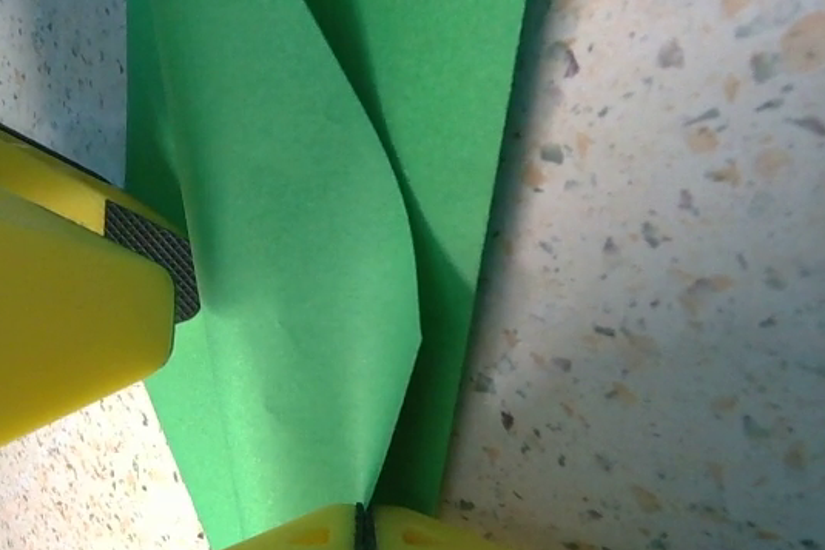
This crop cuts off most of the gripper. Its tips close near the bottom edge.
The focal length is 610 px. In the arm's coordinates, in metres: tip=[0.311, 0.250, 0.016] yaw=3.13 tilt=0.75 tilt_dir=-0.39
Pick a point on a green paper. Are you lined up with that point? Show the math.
Green paper: pixel (247, 28)
Spot straight below the gripper: (401, 511)
Gap right in the image ≈ -0.020 m
Gap up in the image ≈ 0.077 m
Image right, in the arm's axes = (cos(yaw), sin(yaw)) = (cos(3.13), sin(3.13)) = (-1.000, 0.012)
Image up, in the arm's axes = (-sin(yaw), cos(yaw)) = (-0.012, -1.000)
Move = gap right * image right + gap up * image up = -0.020 * (-1.000, 0.012) + 0.077 * (-0.012, -1.000) = (0.019, -0.077) m
Target = tip + move = (0.311, 0.250) + (0.019, -0.077) = (0.330, 0.173) m
Distance to move = sqrt(0.019^2 + (-0.077)^2) = 0.079 m
Lined up (within 0.02 m)? 0.079 >= 0.02, so no
